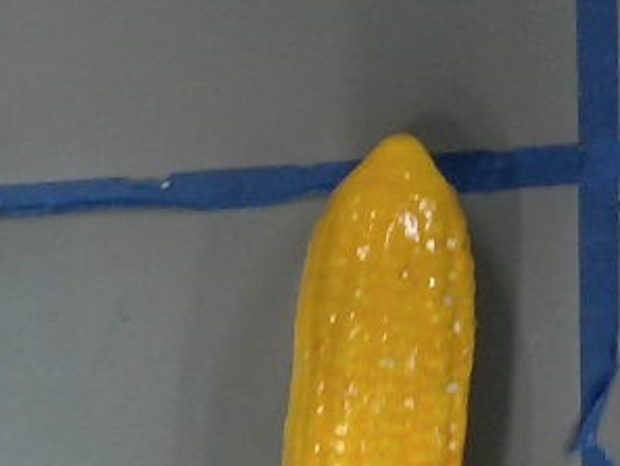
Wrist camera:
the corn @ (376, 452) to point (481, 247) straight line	6 cm.
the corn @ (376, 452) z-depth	20 cm.
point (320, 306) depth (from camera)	21 cm.
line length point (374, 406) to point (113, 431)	7 cm.
